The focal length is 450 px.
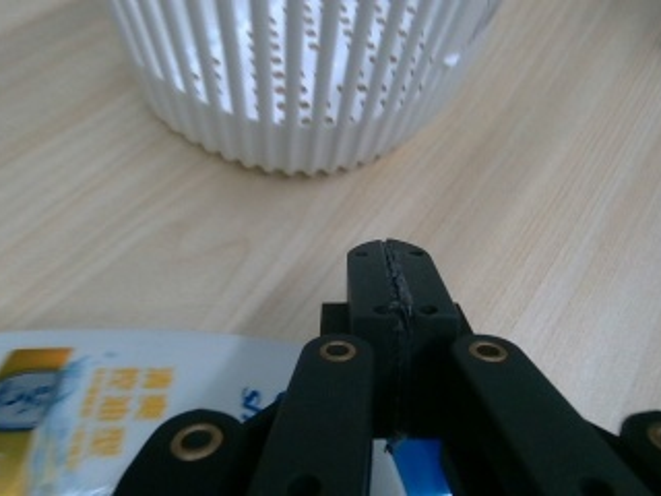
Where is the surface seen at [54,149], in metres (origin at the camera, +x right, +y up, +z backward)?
(-0.098, 0.035, -0.161)

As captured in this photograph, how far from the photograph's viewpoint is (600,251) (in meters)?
0.17

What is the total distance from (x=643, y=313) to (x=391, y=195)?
0.328 ft

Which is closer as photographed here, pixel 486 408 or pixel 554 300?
pixel 486 408

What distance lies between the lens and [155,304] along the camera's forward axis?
0.14 meters

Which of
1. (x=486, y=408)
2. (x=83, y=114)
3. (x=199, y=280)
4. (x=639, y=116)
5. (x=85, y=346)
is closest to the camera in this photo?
(x=486, y=408)

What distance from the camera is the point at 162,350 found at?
0.348 feet

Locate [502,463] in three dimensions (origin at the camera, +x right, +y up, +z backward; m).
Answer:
(0.021, -0.026, -0.054)

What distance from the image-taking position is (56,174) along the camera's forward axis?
0.514ft

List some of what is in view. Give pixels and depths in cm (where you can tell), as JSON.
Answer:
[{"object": "white slatted basket", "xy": [300, 83], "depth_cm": 12.1}, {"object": "white tube", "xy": [63, 397]}]

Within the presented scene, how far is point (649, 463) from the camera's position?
51mm

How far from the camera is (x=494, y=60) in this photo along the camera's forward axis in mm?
208

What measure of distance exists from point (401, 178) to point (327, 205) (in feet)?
0.10

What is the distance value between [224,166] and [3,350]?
0.09 metres

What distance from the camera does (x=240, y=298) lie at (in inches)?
5.65

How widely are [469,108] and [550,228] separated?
63mm

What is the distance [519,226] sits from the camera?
16.7 cm

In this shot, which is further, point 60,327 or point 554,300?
point 554,300
